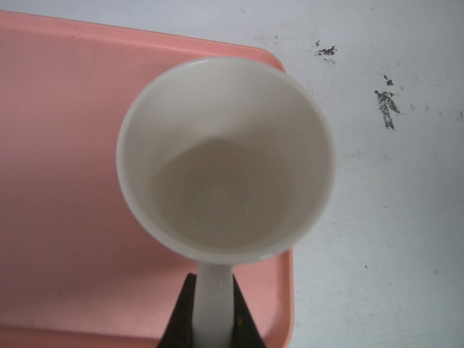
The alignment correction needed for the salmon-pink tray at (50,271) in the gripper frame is 12.2 cm left and 4.7 cm down.
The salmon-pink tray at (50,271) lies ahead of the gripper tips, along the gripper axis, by 4.3 cm.
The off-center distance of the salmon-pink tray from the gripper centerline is 12.2 cm left.
